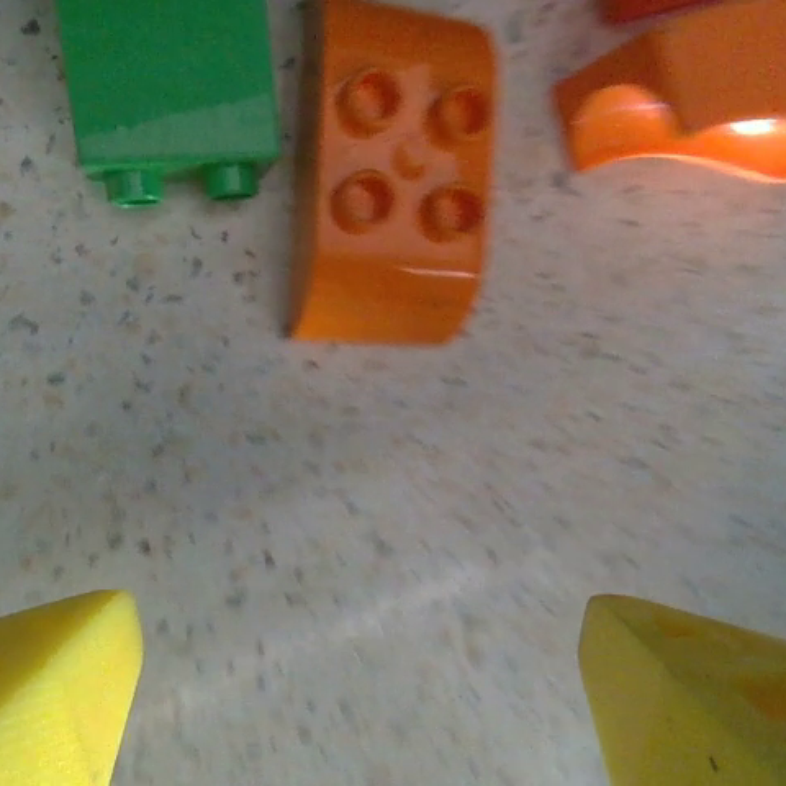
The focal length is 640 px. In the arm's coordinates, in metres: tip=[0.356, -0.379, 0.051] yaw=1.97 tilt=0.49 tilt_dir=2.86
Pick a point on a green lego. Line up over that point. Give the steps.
Green lego: pixel (171, 77)
Where the gripper would land: (300, 544)
Offset right in the image ≈ -0.024 m
Offset up in the image ≈ 0.082 m
Image right, in the arm's axes = (cos(yaw), sin(yaw)) = (cos(1.97), sin(1.97)) = (-0.389, 0.921)
Image up, in the arm's axes = (-sin(yaw), cos(yaw)) = (-0.921, -0.389)
Move = offset right * image right + offset up * image up = -0.024 * (-0.389, 0.921) + 0.082 * (-0.921, -0.389) = (-0.066, -0.054) m
New position = tip + move = (0.356, -0.379) + (-0.066, -0.054) = (0.290, -0.433) m
Length of the move = sqrt((-0.066)^2 + (-0.054)^2) = 0.085 m
Lined up before the move (within 0.02 m)? 0.085 >= 0.02, so no
